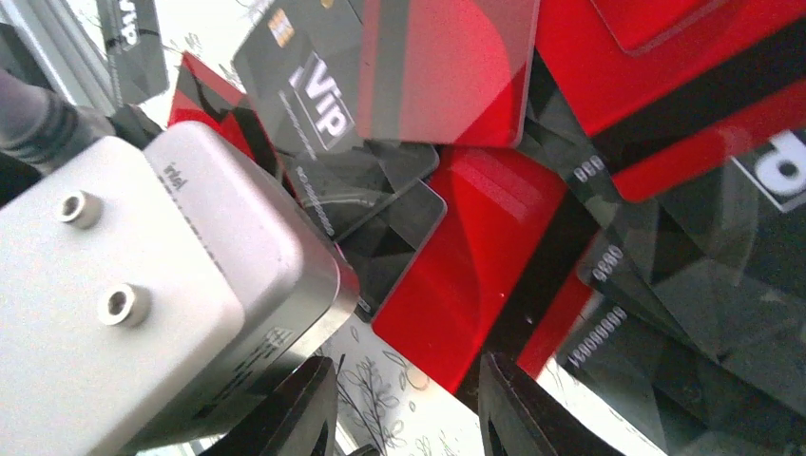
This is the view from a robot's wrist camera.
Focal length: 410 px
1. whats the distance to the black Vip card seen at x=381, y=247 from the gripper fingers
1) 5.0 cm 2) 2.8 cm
1
